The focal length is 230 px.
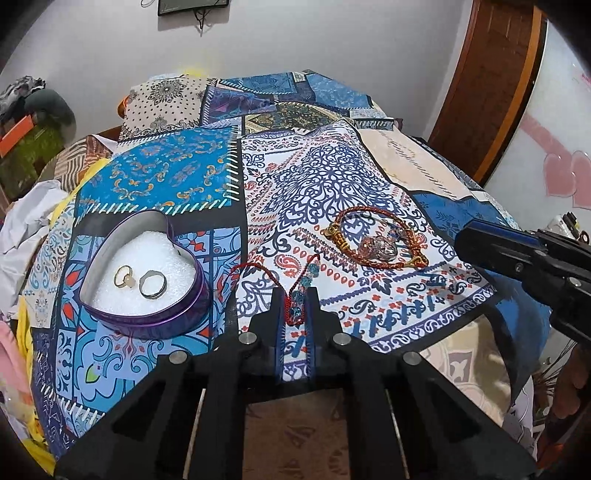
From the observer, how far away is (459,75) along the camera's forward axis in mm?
1192

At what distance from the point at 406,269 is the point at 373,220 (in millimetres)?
46

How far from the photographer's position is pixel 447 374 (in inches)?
3.13

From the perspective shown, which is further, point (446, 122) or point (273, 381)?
point (446, 122)

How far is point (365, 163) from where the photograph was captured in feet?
0.77

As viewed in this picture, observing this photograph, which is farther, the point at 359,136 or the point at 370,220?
the point at 359,136

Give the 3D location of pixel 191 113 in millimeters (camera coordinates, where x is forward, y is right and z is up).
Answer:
(454, -256, 307)

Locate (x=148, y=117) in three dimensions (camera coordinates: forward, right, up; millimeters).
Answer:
(411, -363, 295)

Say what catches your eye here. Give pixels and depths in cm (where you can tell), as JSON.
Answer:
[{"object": "patchwork bedspread", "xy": [332, 177], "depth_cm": 19.4}, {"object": "gold ring", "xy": [123, 276]}, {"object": "purple heart-shaped tin", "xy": [146, 271], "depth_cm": 13.9}]

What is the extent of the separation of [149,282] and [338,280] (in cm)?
12.8

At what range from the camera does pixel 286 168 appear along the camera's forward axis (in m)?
0.24

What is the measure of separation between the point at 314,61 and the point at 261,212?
58.62 inches

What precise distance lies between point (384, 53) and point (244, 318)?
6.150ft

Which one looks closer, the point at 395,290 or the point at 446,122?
the point at 395,290

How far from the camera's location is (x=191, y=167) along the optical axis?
245 mm

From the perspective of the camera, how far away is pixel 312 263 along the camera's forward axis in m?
0.14

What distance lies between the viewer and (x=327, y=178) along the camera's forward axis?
191mm

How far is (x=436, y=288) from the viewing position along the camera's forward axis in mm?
124
